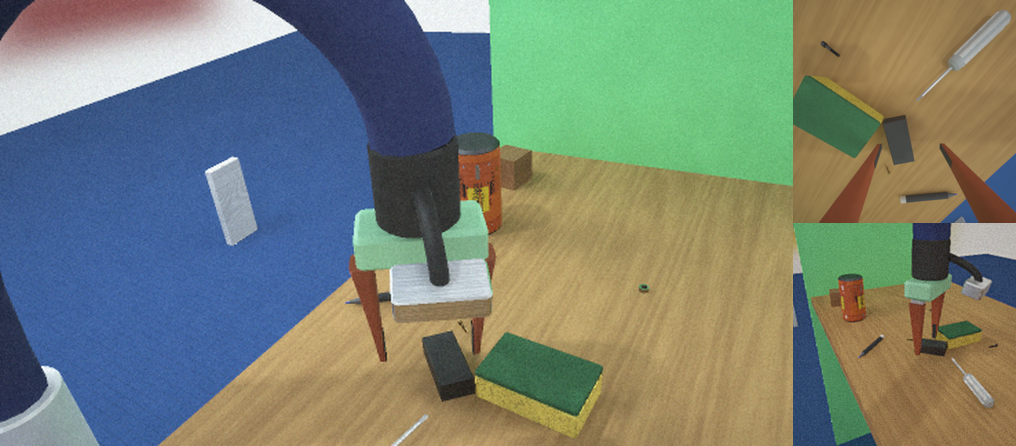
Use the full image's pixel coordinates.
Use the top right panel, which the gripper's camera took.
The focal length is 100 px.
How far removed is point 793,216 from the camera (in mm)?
196

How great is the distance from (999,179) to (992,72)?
1717 millimetres

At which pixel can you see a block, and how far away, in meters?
(898, 139), 0.137 meters

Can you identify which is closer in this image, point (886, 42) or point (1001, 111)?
point (886, 42)

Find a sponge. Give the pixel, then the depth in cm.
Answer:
[834,115], 11.5 cm

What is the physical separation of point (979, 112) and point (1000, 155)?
9.4cm

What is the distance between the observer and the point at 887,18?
120 mm

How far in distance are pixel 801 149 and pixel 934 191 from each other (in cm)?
23.9

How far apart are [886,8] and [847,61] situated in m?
0.08

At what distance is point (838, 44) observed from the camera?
0.12 meters

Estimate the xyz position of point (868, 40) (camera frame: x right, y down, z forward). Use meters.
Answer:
(-0.044, -0.088, 0.125)

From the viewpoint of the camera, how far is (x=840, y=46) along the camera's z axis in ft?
0.41

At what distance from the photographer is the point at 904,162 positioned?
0.481 feet

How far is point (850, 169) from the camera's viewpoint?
0.17 meters

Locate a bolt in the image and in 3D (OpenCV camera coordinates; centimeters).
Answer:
[888, 171], at (-2.7, 10.3, 17.2)

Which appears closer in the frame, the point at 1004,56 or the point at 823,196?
the point at 1004,56

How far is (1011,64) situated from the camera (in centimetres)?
13.8

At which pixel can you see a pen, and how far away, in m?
[926, 197], 0.184 m

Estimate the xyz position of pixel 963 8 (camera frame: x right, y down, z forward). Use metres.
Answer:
(0.070, -0.121, 0.120)

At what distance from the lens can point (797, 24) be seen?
0.388 ft

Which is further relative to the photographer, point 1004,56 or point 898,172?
point 898,172

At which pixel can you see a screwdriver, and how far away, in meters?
[975,44], 0.113 meters
